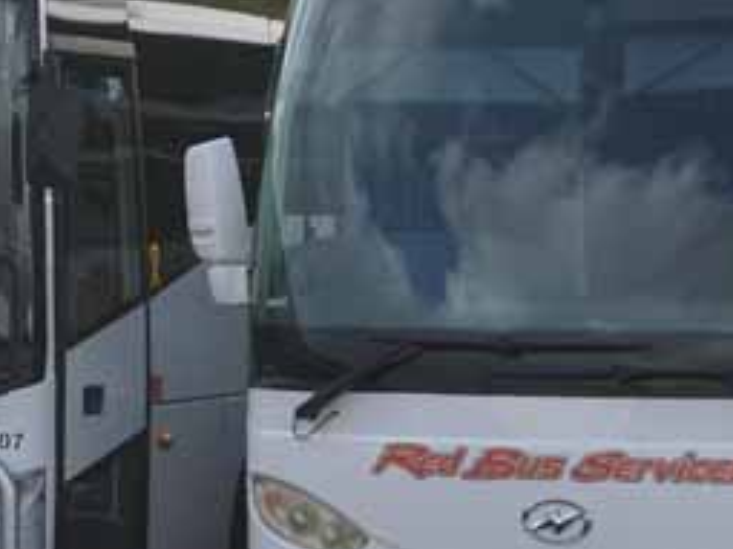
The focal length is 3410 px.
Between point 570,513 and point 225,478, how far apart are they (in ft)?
10.9

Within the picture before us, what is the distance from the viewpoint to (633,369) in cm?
1133

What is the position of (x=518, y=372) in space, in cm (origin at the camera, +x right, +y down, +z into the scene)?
(51, 33, 1149)

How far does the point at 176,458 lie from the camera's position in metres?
13.9

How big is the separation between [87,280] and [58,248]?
287mm

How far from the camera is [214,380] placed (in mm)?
14343

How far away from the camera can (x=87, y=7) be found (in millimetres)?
13352

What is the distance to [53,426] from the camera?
12.7 m

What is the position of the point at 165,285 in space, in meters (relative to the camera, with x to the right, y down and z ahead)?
(-0.82, 0.05, 13.88)

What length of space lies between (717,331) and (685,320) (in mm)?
113

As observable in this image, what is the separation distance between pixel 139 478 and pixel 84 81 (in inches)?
62.5

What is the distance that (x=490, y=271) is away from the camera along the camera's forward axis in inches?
455

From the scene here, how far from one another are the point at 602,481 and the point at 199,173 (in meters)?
1.89

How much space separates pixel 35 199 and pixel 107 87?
3.17 feet

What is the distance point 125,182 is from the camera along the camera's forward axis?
13639mm

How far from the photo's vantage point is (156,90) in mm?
14093

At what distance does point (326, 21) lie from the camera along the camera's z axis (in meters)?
12.1

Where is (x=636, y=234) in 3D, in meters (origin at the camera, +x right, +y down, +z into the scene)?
(0.91, -0.14, 11.45)
